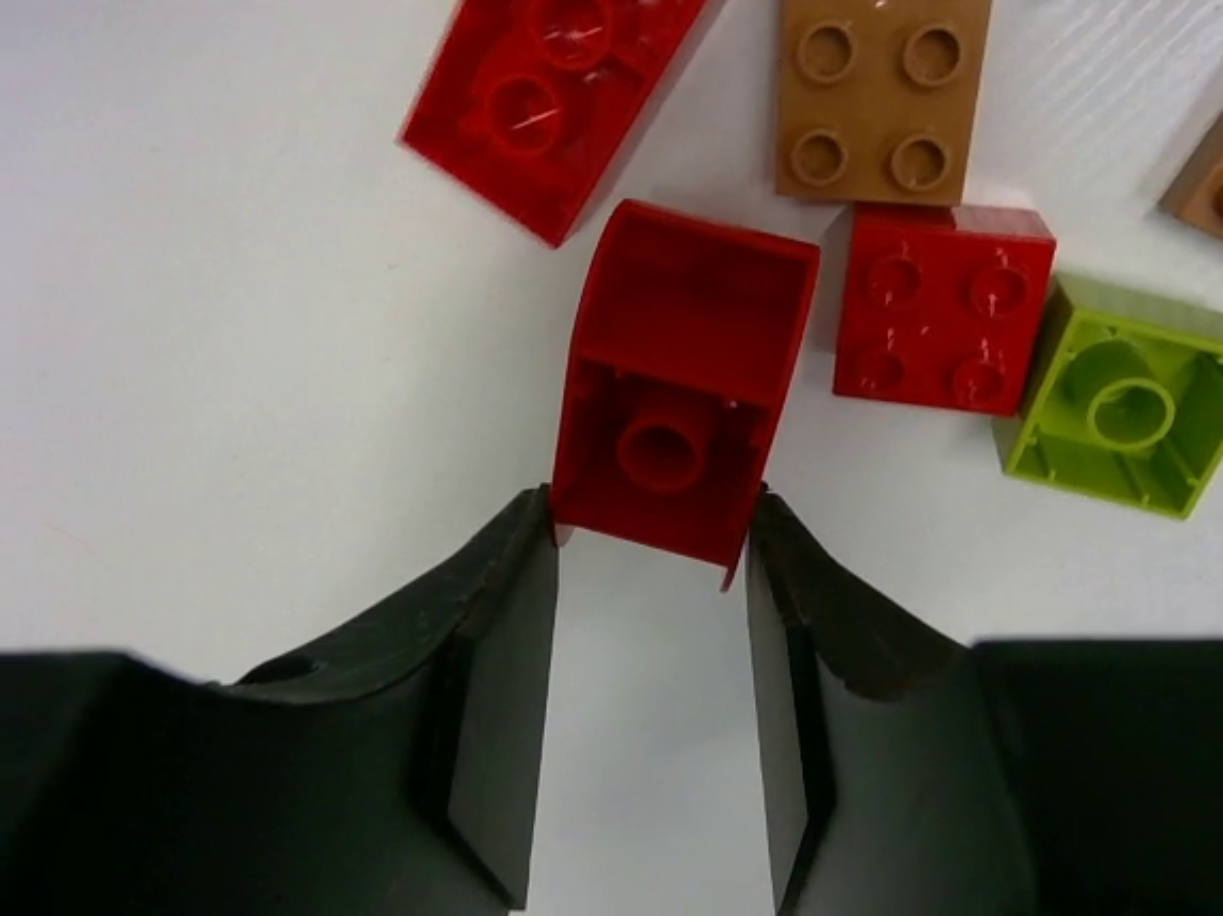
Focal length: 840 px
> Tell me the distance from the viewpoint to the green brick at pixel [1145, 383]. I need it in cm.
~13.2 centimeters
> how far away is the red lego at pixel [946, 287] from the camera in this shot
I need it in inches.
~5.3 inches
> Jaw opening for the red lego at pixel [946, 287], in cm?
~3.1 centimeters
